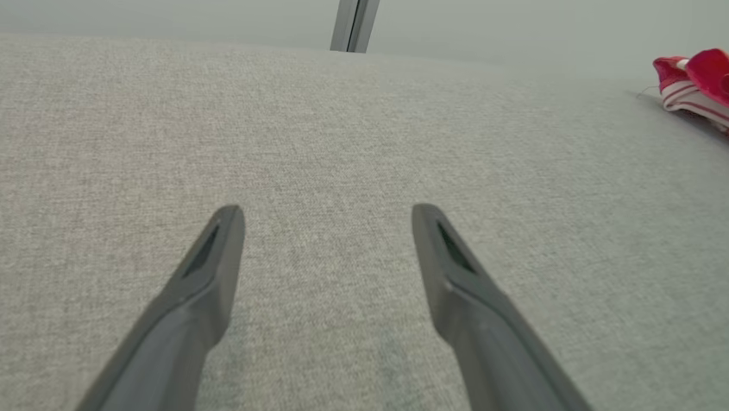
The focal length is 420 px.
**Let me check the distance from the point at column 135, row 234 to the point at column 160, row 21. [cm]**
46.9 cm

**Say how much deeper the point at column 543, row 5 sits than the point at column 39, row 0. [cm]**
25.9 cm

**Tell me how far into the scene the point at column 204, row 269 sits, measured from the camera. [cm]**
8.5 cm

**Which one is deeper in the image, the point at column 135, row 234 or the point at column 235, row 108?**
The point at column 235, row 108

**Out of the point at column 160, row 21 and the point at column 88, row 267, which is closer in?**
The point at column 88, row 267

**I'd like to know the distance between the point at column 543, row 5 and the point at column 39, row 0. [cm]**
72.4 cm

